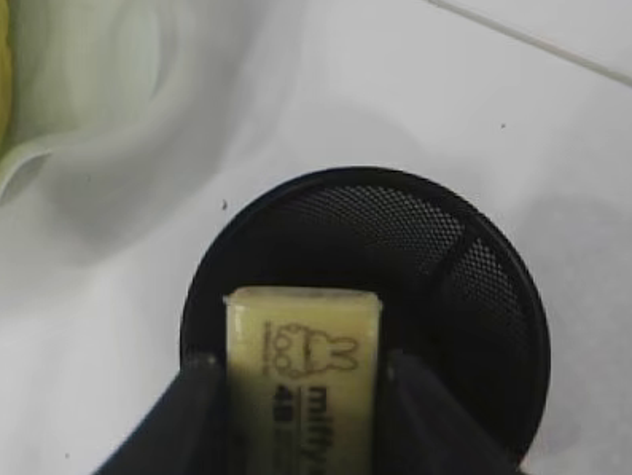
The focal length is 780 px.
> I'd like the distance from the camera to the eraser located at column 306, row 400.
11.1 cm
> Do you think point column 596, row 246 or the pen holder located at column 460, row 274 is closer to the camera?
the pen holder located at column 460, row 274
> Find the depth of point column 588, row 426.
26.9 cm
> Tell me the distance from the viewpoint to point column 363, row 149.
29.7 cm
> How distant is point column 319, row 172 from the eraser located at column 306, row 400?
8.7 cm
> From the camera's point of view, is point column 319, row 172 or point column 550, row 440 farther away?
point column 550, row 440
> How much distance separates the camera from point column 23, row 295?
27.8 cm
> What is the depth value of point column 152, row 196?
28.9 cm
